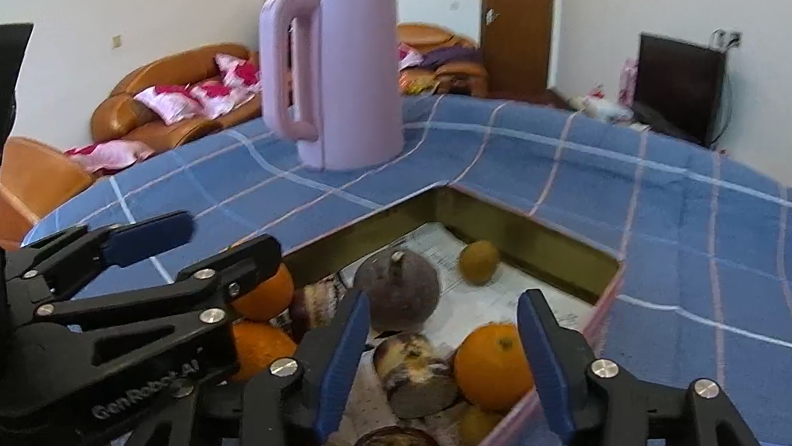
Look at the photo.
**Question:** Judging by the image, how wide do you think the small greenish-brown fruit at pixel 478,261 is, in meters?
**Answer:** 0.028 meters.

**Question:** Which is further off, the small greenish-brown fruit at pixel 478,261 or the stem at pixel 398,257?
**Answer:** The small greenish-brown fruit.

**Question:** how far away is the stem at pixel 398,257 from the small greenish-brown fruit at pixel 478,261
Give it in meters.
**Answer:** 0.071 meters.

